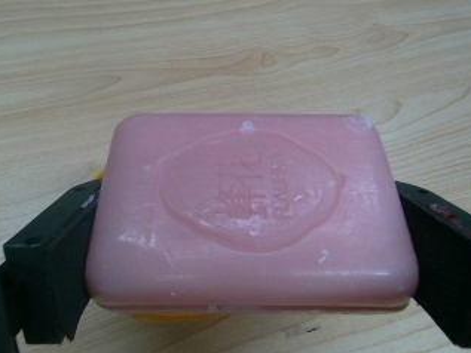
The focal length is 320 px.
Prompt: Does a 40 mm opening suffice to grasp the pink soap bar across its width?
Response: No.

